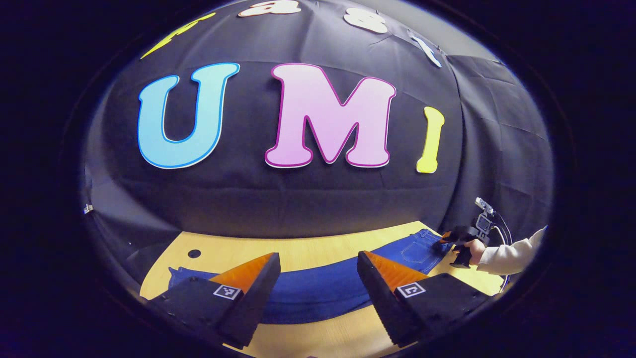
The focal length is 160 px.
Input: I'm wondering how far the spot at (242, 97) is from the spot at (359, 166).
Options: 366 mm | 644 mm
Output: 366 mm
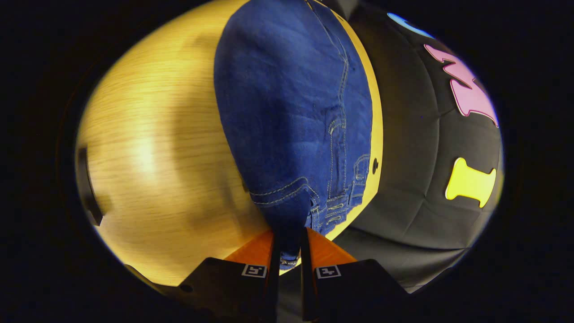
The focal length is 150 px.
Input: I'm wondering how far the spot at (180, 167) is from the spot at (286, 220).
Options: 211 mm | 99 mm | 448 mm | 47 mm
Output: 99 mm
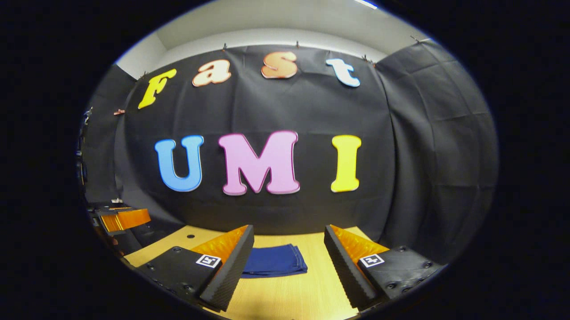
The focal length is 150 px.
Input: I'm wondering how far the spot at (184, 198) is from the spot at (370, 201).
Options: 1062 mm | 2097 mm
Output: 1062 mm
